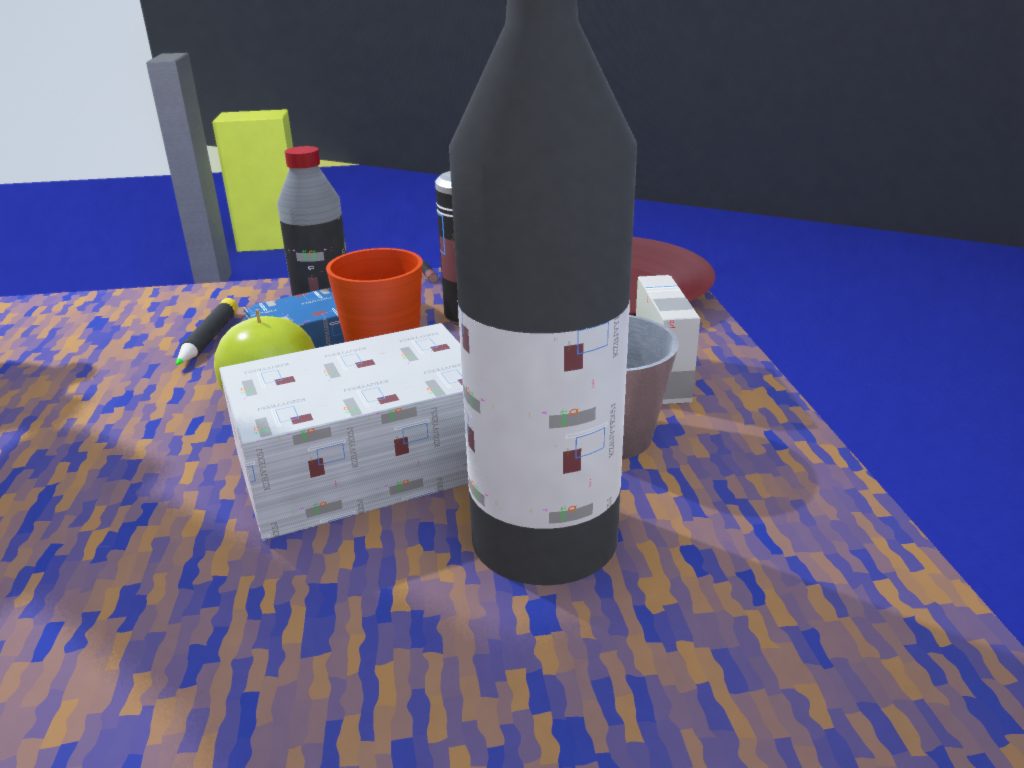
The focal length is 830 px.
<question>Is the bottle at pixel 309,221 out past 1000 mm from the camera?</question>
<answer>Nope</answer>
<question>Please give distance of the cup at pixel 376,297 from the marker at pixel 207,330. I need it in mm.</question>
<answer>About 216 mm</answer>
<question>Depth check: is the surface at 636,342 in front of the marker at pixel 207,330 from the camera's point of view?</question>
<answer>Yep</answer>
<question>By how much does the camera's distance to the surface at 256,195 exceed its distance to the cup at pixel 376,297, in mm?</question>
<answer>About 2973 mm</answer>
<question>Is the surface at 865,163 further back in the scene than the surface at 831,746?</question>
<answer>Yep</answer>
